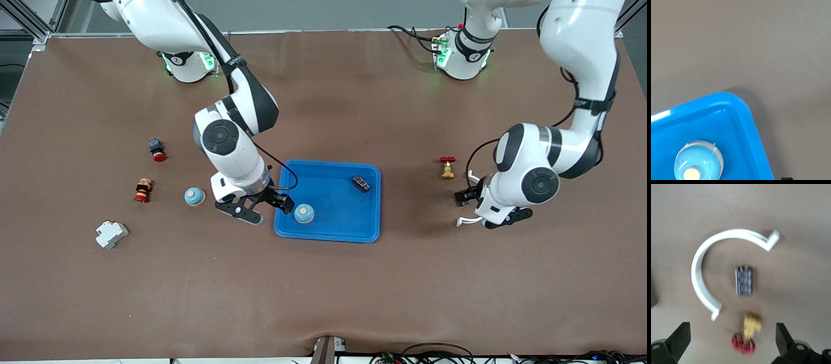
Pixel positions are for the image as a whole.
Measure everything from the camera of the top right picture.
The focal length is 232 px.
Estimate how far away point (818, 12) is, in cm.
28.6
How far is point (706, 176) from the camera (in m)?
0.283
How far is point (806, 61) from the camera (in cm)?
29.2
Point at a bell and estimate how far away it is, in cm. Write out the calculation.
Position in the image: (697, 167)
Endpoints: (673, 166), (722, 166)
Span in the image = 722 - 673 = 49 px
Real span: about 6.2 cm
Distance = focal length * real span / span in the image = 232 * 6.2 / 49 = 29.4 cm
